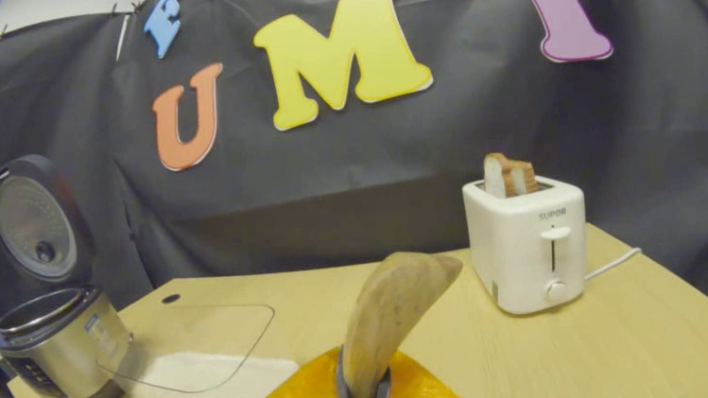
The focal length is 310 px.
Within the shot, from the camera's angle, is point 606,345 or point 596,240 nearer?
point 606,345

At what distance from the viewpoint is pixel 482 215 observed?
0.400 metres

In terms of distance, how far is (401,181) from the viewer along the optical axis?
0.573 metres

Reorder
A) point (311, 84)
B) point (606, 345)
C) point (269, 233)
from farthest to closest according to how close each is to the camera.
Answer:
point (269, 233) → point (311, 84) → point (606, 345)

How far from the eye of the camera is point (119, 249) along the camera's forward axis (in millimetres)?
893

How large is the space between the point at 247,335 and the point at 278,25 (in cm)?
72.8

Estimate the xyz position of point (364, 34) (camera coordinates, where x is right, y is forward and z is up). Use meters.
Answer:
(0.019, 0.530, 0.368)

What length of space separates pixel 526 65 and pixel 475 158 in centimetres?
21.7

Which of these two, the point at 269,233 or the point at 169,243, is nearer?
the point at 269,233

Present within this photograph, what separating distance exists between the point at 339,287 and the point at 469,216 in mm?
275

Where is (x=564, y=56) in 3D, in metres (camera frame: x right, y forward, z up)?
(0.356, 0.389, 0.294)

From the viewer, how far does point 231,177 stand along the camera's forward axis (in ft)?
2.334

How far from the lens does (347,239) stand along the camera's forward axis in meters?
0.659

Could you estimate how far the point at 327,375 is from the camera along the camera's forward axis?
99 mm

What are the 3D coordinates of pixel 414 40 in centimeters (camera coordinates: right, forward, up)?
(10.8, 49.6, 33.5)

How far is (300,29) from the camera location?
0.584 metres

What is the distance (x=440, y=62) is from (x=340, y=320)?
0.516m

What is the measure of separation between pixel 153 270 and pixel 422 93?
1084mm

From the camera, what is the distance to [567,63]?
0.394 metres

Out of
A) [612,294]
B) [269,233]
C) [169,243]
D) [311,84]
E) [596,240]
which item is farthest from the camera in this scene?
[169,243]

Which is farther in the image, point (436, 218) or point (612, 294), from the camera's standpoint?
point (436, 218)

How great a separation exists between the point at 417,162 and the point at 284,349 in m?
0.417

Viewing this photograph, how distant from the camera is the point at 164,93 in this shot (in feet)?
2.583
